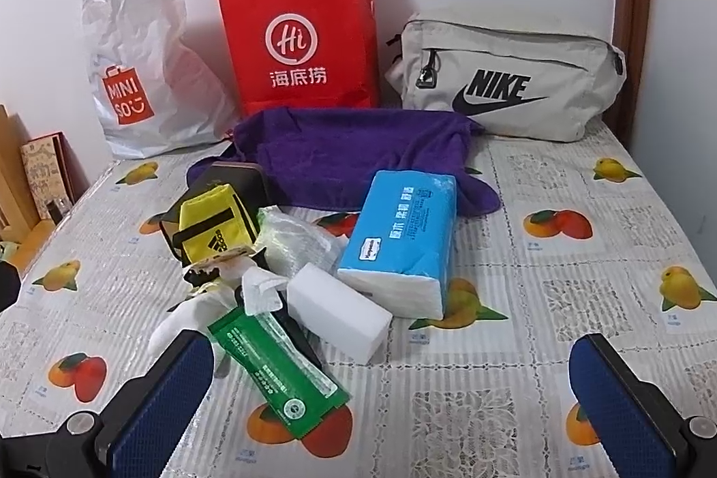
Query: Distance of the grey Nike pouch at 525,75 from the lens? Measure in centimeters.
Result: 57.8 cm, roughly.
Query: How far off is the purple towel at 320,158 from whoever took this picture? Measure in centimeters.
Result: 59.1 cm.
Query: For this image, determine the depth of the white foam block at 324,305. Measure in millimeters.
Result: Maybe 307 mm.
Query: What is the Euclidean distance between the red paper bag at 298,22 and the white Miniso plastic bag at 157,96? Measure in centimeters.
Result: ~24.7 cm
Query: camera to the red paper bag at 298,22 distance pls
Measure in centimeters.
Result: 57.9 cm from the camera.
